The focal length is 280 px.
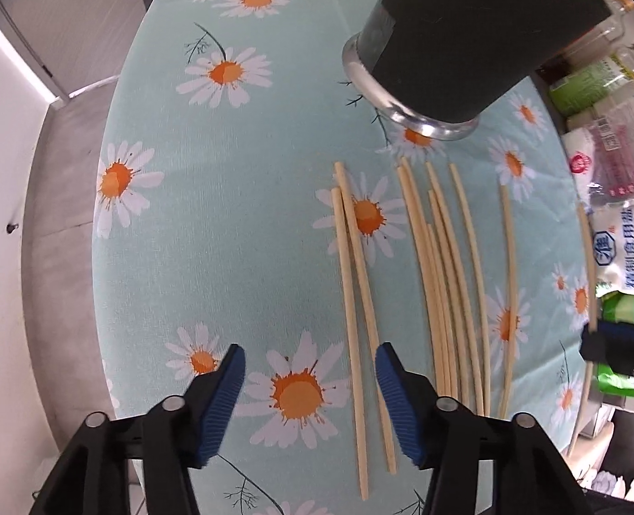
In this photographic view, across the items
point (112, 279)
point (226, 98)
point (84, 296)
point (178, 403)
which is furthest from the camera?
point (84, 296)

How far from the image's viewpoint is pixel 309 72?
0.163 meters

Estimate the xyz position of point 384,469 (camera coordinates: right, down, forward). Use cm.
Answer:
(4.4, 13.3, 13.8)

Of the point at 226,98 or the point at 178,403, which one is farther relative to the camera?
the point at 226,98

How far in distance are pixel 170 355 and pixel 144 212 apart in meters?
0.079

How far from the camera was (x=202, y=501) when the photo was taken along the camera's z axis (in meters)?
0.114

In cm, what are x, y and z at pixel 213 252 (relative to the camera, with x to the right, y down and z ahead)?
(-5.3, -0.3, 13.8)

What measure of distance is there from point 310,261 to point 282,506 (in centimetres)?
15.4

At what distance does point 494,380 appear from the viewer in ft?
0.528

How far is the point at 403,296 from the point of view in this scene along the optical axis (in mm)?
154

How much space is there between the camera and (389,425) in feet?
0.464

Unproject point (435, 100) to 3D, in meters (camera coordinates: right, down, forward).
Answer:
(0.074, -0.100, 0.147)

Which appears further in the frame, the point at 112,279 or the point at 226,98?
the point at 226,98

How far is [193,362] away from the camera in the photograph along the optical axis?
12.8cm

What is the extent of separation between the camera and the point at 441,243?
0.162 metres

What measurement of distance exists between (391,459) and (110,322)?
18.6 cm

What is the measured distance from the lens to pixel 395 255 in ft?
0.511

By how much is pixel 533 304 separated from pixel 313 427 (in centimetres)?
19.1

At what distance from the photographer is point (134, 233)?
130 mm

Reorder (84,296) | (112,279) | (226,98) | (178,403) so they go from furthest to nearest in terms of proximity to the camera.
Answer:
(84,296) → (226,98) → (112,279) → (178,403)

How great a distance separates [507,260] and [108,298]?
261 mm

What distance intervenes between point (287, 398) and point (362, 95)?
0.633 ft

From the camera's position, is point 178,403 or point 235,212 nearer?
point 178,403
